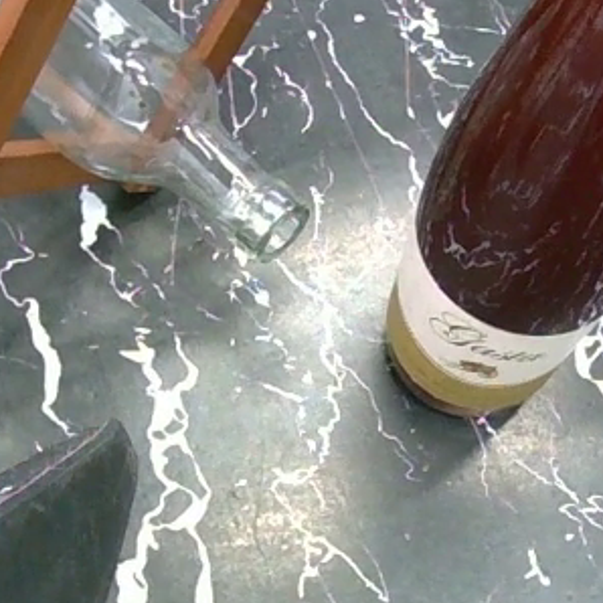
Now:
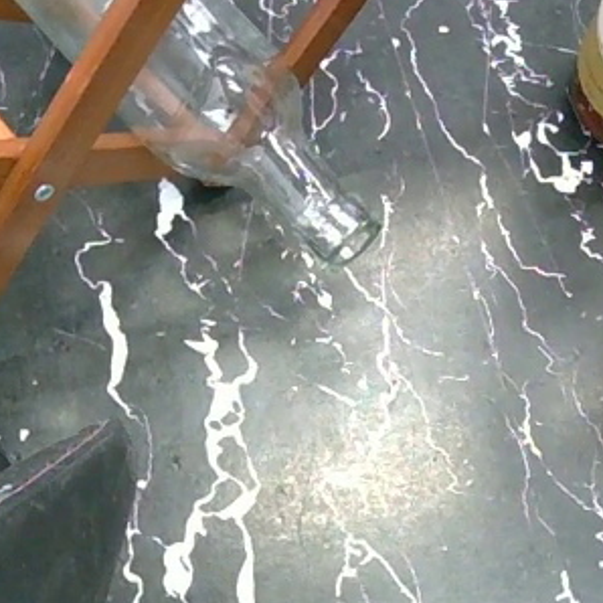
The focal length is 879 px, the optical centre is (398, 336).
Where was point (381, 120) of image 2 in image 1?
[304, 113]
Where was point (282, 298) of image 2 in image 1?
[217, 299]
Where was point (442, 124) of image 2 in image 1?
[365, 112]
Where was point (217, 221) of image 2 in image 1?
[144, 227]
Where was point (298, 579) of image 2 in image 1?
[259, 584]
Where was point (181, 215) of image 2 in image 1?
[105, 224]
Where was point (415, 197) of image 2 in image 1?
[345, 186]
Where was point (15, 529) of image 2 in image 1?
on the gripper
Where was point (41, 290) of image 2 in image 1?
out of view
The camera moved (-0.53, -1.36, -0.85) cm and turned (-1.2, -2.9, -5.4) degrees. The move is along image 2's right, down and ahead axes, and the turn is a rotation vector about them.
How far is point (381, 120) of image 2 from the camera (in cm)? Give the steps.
Match in image 1: (304, 113)
Lens distortion: small
With the camera's turn undone = (304, 113) rotated by (1.2, 2.9, 5.4) degrees = (371, 88)
Disparity in y = 88 - 120 = -32 px
Pixels from centre = 88 - 336 = -248 px
Depth = (focal length * move down - pixels from centre * move ahead) / disparity = (879 * (-1.36) - (-248) * (-0.85)) / (-32) = (-1195.44 - 210.8) / (-32) = -1406.24 / (-32) = 43.9 cm
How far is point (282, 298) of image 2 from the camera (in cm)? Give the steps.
Match in image 1: (217, 299)
Lens distortion: small
With the camera's turn undone = (217, 299) rotated by (1.2, 2.9, 5.4) degrees = (268, 266)
Disparity in y = 266 - 298 = -32 px
Pixels from centre = 266 - 336 = -70 px
Depth = (focal length * move down - pixels from centre * move ahead) / disparity = (879 * (-1.36) - (-70) * (-0.85)) / (-32) = (-1195.44 - 59.5) / (-32) = -1254.94 / (-32) = 39.2 cm
